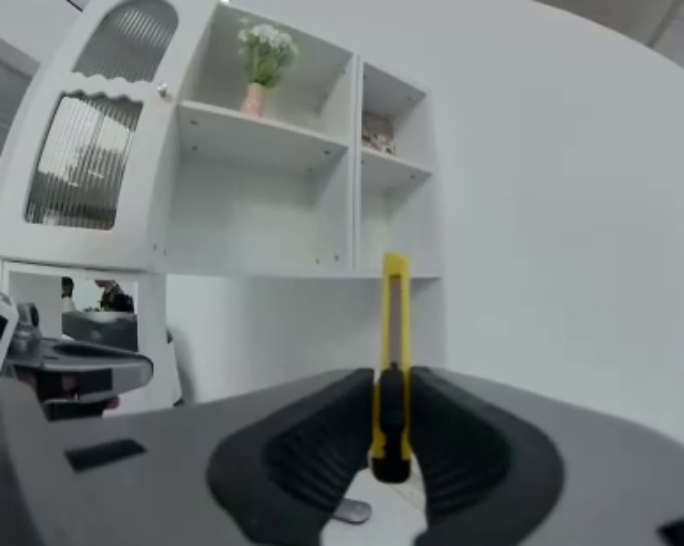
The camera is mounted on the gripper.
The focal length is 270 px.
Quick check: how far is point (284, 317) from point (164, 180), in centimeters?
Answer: They're about 79.3 cm apart.
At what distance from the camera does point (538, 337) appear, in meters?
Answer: Somewhere near 0.745 m.
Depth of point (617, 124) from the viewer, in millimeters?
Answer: 613 mm.
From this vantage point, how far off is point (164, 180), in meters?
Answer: It's about 0.488 m away.
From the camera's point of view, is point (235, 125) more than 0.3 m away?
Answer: yes
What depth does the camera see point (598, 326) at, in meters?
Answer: The depth is 0.658 m.
